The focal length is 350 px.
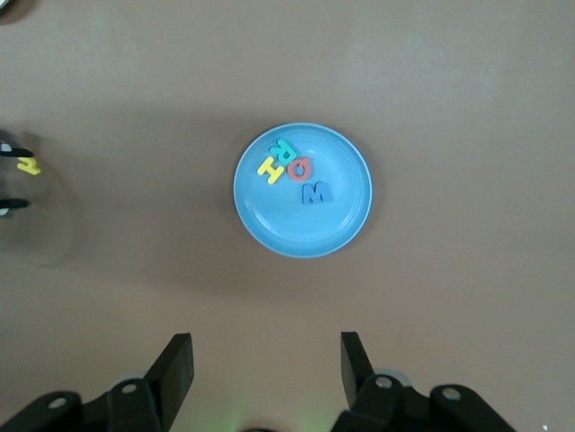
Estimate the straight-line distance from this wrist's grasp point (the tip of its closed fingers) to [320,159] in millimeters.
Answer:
365

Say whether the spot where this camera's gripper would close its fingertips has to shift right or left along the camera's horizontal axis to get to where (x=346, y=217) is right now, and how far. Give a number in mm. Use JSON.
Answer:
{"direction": "right", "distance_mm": 94}

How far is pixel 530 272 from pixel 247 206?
0.432m

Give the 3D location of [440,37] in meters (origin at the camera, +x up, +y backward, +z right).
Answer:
(0.226, -0.434, 0.190)

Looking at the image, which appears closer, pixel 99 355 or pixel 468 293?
pixel 468 293

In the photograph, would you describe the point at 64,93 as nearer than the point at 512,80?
No

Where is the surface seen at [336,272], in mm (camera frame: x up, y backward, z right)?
(-87, -553, 75)

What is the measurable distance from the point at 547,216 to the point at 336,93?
34.3cm

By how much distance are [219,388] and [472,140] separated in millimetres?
604

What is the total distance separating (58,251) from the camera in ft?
2.006

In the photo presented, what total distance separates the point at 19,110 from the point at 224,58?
0.343 m

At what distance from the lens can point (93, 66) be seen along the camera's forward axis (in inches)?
19.76

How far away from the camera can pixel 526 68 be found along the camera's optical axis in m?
0.432

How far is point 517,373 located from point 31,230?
0.862m

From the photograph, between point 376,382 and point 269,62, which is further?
point 269,62

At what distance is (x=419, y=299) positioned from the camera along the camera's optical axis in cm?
54.8

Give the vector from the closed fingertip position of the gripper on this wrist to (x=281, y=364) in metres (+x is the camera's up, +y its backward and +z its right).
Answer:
(-0.203, -0.459, -0.003)

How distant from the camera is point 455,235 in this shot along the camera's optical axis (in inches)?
20.05

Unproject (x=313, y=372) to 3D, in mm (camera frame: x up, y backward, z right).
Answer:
(-276, -619, 42)

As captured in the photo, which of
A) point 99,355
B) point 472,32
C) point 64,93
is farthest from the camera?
point 99,355

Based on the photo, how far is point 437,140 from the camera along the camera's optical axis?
47.2 cm

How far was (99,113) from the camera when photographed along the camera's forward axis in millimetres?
523

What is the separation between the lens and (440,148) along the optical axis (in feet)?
1.557

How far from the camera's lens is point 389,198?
1.656 feet

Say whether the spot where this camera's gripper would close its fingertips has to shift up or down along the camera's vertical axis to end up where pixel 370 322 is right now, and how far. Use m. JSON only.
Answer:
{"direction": "down", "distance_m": 0.114}

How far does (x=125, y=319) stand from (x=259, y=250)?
0.982ft

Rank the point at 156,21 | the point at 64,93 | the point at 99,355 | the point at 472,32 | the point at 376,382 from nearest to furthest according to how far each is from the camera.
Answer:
the point at 376,382 < the point at 472,32 < the point at 156,21 < the point at 64,93 < the point at 99,355
